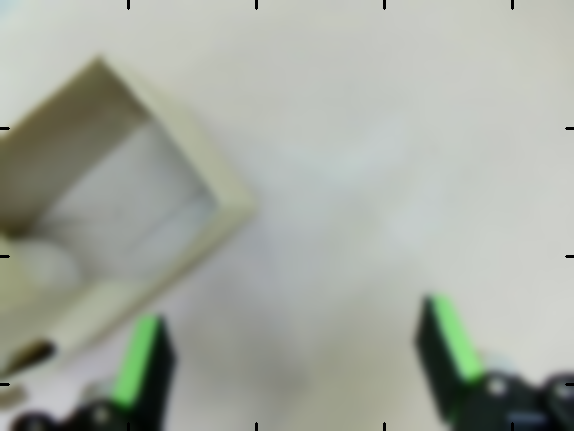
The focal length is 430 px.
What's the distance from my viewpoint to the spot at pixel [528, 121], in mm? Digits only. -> 227
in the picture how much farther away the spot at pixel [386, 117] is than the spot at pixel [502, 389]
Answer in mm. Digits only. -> 151
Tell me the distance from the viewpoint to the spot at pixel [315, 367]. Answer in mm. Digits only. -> 235
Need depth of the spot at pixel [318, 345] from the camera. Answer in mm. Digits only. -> 235
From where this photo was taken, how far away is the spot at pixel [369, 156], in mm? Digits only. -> 236
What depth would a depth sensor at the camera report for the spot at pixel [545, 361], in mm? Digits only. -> 220
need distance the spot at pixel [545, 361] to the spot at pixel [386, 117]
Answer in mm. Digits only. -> 176
